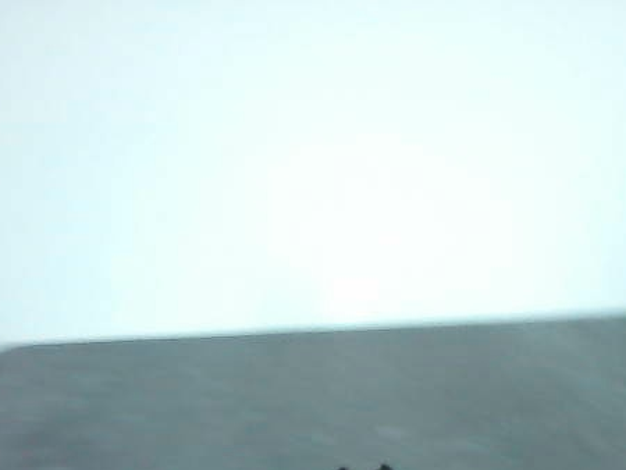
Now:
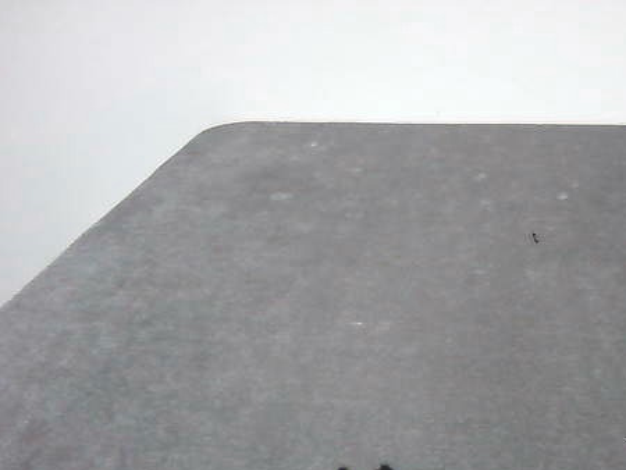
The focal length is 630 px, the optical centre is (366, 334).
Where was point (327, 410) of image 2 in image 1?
out of view
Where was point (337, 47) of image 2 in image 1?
[101, 281]
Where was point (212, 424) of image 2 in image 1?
out of view
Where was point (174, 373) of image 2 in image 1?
out of view
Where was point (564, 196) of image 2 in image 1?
[318, 439]
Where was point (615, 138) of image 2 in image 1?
[365, 349]
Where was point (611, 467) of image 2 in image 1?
out of view
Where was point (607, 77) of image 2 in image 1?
[353, 294]
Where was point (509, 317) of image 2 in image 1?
out of view
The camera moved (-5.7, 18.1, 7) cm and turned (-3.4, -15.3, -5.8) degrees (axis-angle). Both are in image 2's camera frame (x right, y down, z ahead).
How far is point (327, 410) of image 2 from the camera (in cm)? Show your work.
In image 1: out of view, so can't triangulate
Depth ≈ 31.2 cm
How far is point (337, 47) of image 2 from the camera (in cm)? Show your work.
In image 1: (101, 281)
Lens distortion: small
Without the rotation = (101, 281) rotated by (3.4, 15.3, 5.8) degrees = (289, 231)
Shift in y = 231 - 47 = 184 px
Pixels from centre = 231 - 334 = -103 px
Depth = (focal length · move down - pixels from centre · move ahead) / shift = (630 · 18.1 - (-103) · 7) / 184 = (11403 - (-721)) / 184 = 12124 / 184 = 65.9 cm
